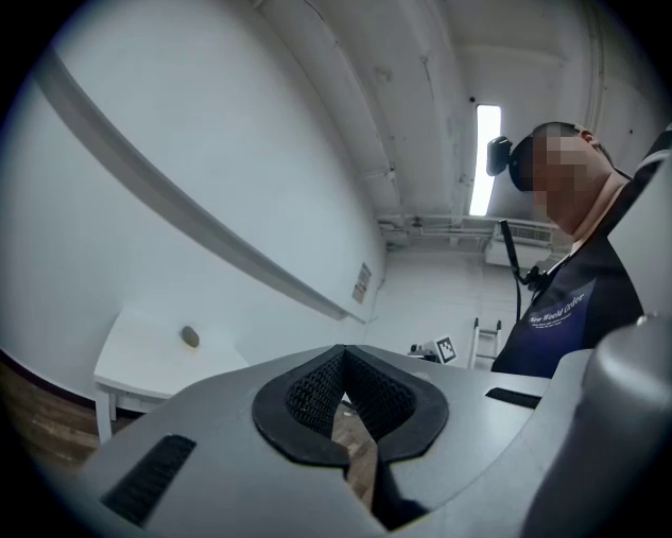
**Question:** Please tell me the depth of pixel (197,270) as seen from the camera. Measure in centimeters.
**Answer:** About 92.2 centimeters

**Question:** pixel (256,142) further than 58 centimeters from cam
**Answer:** Yes

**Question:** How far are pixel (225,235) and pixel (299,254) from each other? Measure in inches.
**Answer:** About 25.4 inches

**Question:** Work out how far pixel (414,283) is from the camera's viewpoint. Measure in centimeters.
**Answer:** About 290.7 centimeters

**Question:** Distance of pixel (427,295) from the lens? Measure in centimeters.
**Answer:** About 269.3 centimeters

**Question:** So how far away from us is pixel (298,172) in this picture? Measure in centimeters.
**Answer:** About 131.8 centimeters

